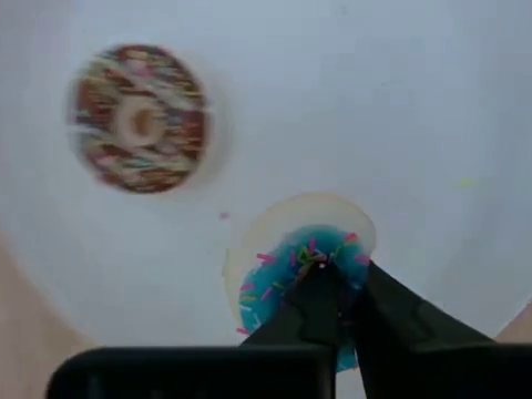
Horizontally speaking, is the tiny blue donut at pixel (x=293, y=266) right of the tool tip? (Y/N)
N

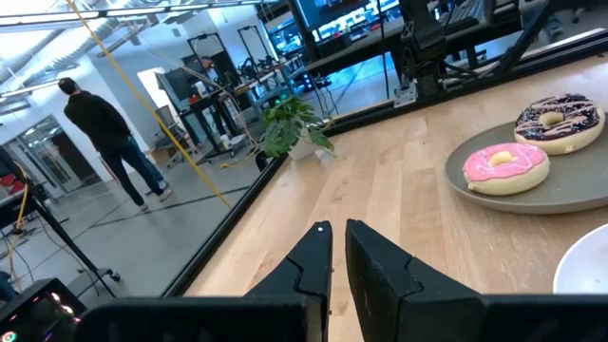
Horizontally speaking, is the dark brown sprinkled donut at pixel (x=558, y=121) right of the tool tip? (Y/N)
Y

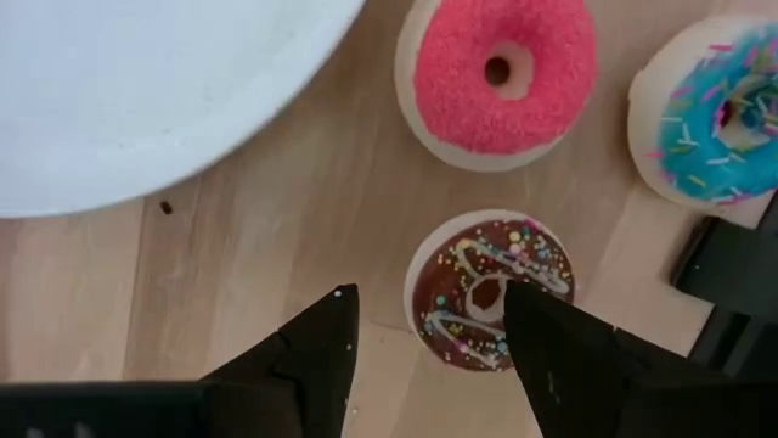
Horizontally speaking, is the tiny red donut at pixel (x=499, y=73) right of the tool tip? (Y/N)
Y

